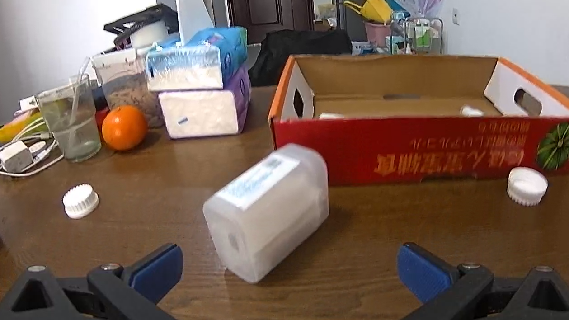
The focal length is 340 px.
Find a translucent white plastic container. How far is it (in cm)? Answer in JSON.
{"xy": [268, 212], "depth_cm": 21.1}
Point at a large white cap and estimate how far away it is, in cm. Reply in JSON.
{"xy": [527, 185], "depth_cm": 26.0}
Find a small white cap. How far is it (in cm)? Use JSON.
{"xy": [81, 200], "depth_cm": 30.4}
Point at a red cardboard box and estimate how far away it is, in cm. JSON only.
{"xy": [429, 151], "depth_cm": 28.7}
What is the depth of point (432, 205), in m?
0.28
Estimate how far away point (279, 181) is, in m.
0.22
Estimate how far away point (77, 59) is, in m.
2.55
